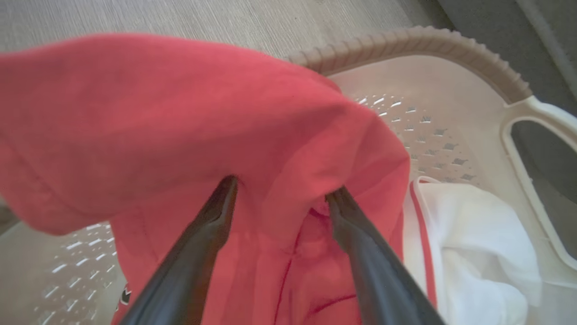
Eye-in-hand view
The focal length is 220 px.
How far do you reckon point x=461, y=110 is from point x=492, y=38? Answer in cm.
Just about 16.8 cm.
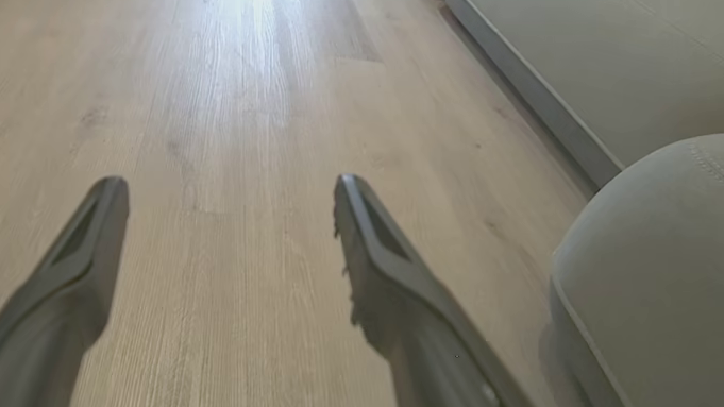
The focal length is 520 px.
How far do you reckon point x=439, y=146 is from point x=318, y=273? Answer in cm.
Just about 45.9 cm.
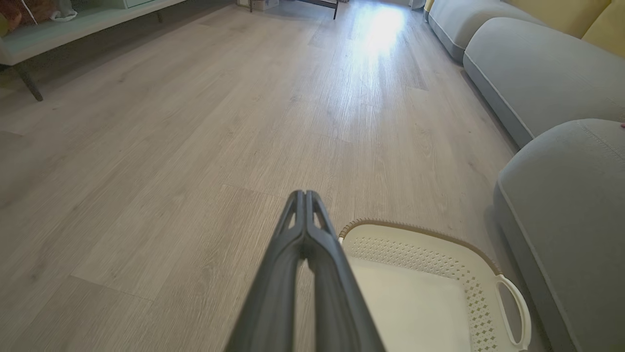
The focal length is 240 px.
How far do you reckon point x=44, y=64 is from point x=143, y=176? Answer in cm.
Just about 98.8 cm.
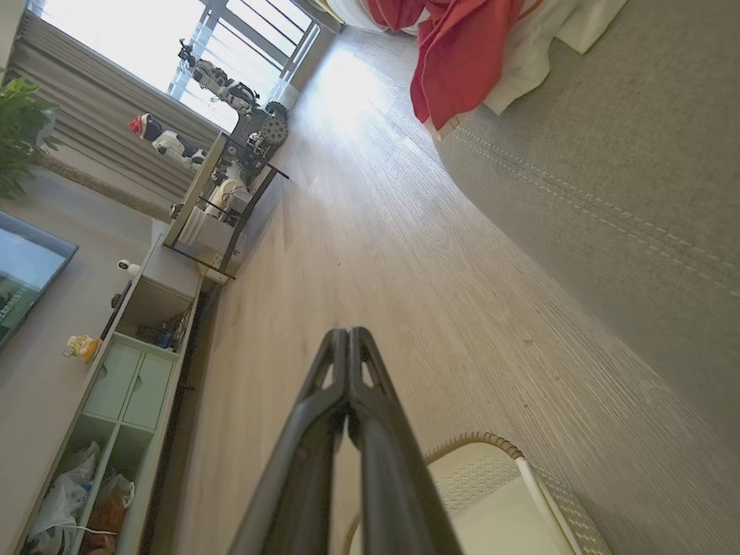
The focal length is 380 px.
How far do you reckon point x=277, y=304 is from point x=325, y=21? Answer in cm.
Just about 275.3 cm.
